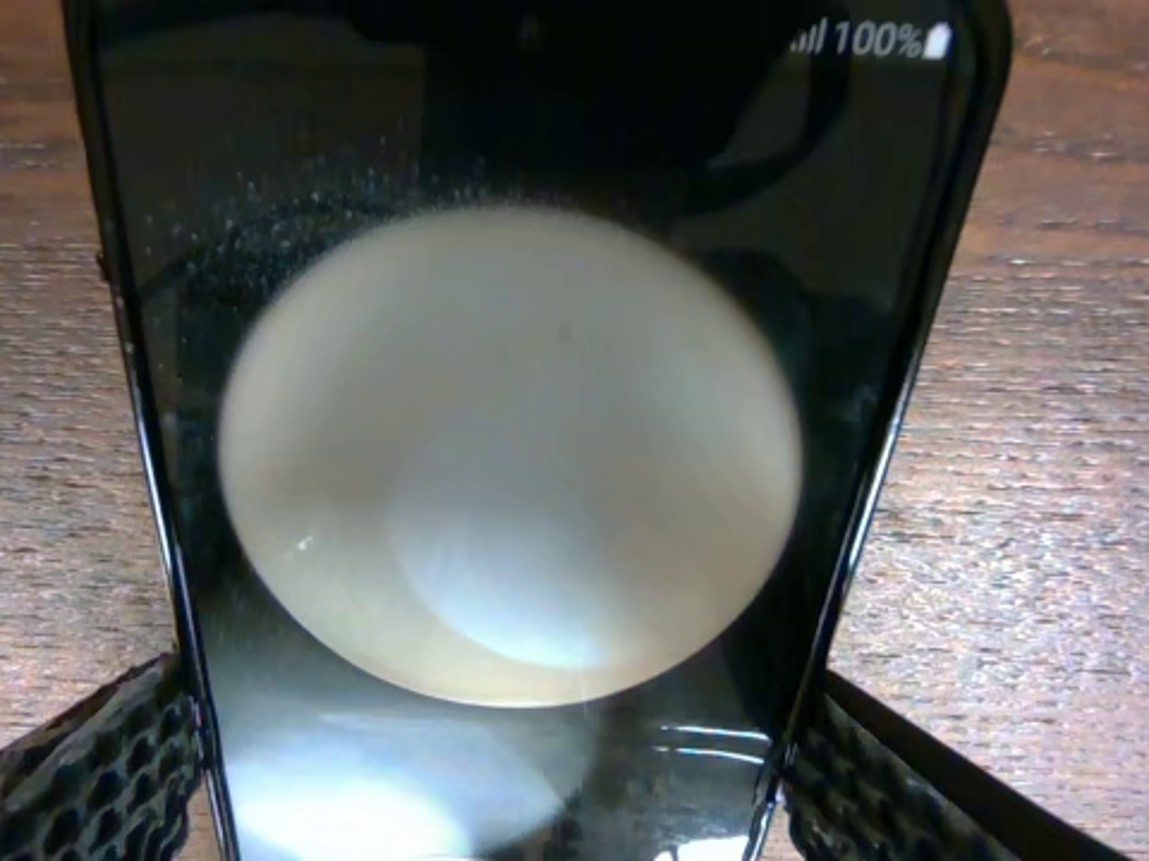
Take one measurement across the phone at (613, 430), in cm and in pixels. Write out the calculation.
Physical size: about 7.3 cm
Edge pixels: (140, 430), (896, 430)
Size in pixels = 896 - 140 = 756 px
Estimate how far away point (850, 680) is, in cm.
9.4
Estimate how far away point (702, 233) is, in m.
0.07
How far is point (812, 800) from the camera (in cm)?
9.1
